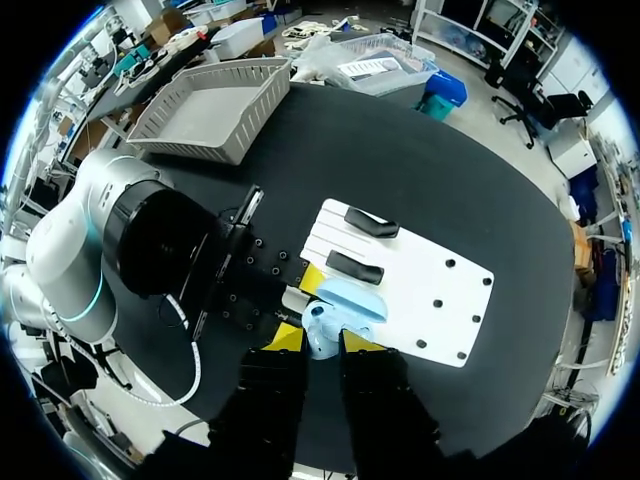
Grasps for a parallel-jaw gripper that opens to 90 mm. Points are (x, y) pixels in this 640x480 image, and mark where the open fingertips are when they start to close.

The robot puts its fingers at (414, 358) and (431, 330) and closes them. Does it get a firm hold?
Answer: Yes

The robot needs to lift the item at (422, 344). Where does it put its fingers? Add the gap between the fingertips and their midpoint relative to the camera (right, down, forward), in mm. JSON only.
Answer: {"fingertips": [[417, 354], [426, 333]], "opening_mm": 33, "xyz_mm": [136, 128, 250]}

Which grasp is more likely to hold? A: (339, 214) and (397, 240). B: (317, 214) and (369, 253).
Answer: A

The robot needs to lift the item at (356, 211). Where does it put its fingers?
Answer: [[363, 241], [374, 213]]

